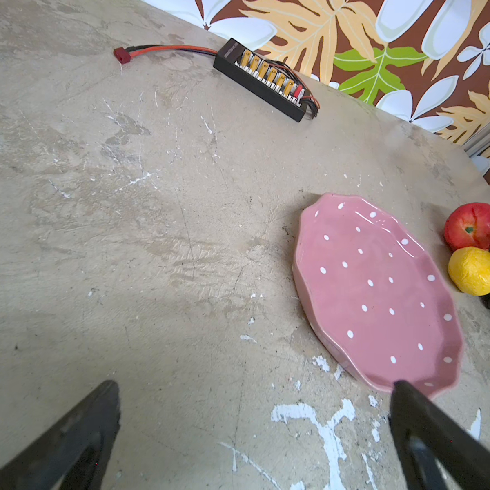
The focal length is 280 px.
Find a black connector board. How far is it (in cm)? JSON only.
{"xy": [263, 77], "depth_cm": 38.9}
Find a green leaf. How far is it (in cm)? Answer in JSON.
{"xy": [375, 80], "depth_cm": 56.6}
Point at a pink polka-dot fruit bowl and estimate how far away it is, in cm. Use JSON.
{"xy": [372, 290], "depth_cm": 27.1}
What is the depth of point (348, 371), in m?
0.22
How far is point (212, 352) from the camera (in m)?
0.19
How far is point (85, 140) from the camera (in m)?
0.23
